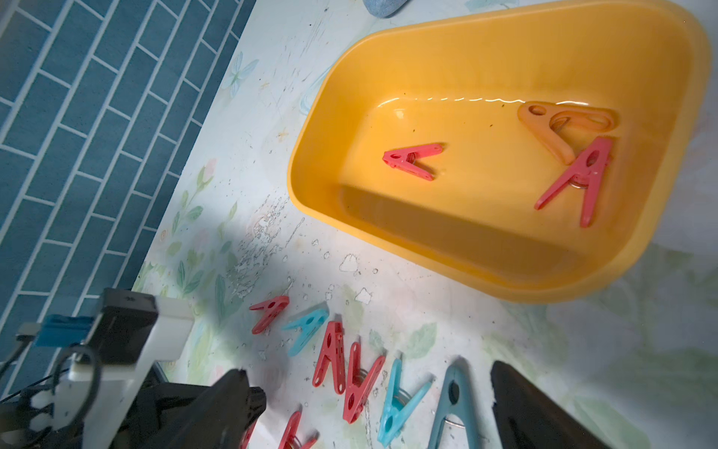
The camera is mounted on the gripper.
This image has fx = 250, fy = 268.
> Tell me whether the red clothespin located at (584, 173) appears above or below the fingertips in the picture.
above
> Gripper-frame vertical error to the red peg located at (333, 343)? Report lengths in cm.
9.9 centimeters down
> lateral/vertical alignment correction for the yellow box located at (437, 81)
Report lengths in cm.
6.9 centimeters right and 10.0 centimeters up
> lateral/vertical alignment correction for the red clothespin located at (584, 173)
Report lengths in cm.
14.5 centimeters right and 4.6 centimeters up
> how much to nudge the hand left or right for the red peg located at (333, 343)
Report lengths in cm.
2.7 centimeters left
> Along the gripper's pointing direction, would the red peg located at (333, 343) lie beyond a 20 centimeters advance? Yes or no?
no
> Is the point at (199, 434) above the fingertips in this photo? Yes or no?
no
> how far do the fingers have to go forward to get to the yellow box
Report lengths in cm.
20.8 centimeters
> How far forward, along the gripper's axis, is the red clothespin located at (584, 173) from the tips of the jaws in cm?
10.3 centimeters
